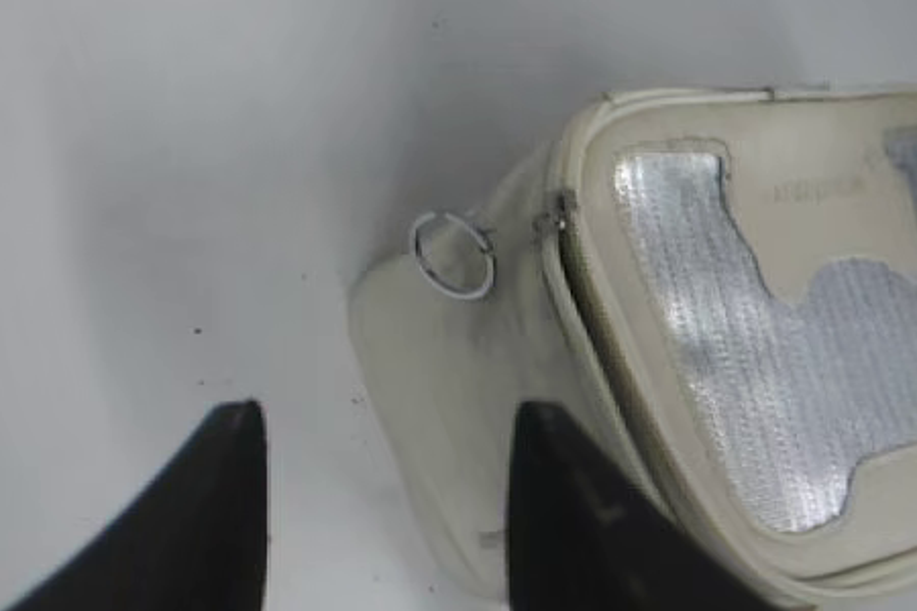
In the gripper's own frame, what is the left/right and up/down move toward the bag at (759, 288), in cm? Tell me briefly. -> The gripper should go 10.7 cm right and 4.8 cm down.
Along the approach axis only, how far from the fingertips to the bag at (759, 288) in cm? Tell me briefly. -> About 15.8 cm along the axis.
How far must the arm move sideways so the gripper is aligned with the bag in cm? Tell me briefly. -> Estimate: 10.7 cm right.
